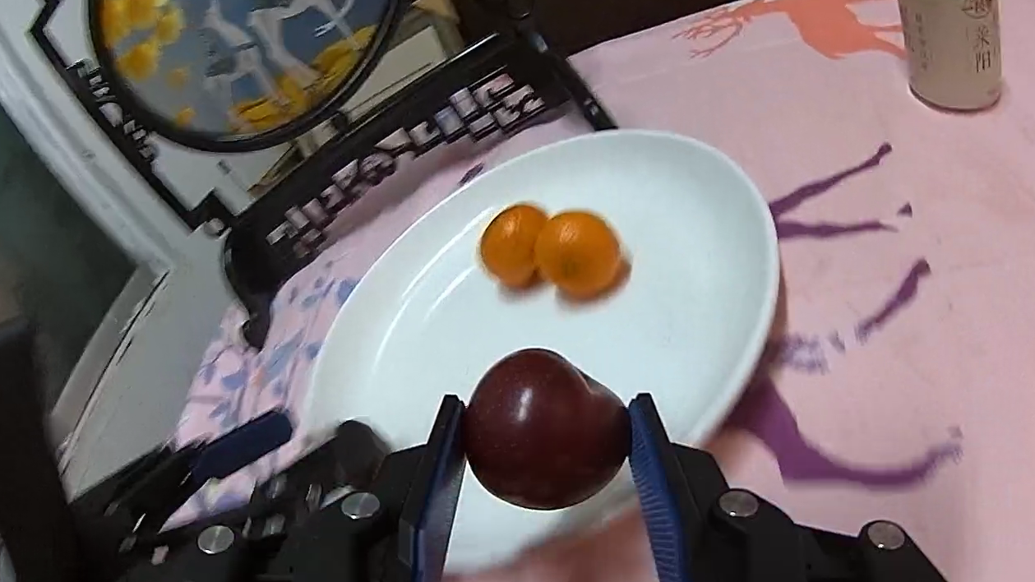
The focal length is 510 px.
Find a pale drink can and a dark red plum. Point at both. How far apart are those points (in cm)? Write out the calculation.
Pale drink can: pixel (950, 28), depth ≈ 17.5 cm
Dark red plum: pixel (545, 440), depth ≈ 10.3 cm
Gap across the image ≈ 26.5 cm
Depth gap = 17.5 - 10.3 = 7.2 cm
Straight-line distance = √(gap across the image² + depth gap²) = √(26.5² + 7.2²) = 27.5 cm
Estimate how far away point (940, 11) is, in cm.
17.2
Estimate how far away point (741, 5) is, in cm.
41.1
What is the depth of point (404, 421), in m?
0.25
